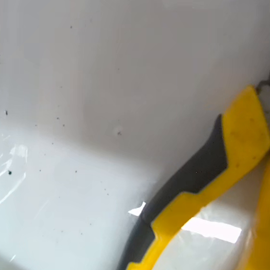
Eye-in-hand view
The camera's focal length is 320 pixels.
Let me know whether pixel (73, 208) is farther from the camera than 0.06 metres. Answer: yes
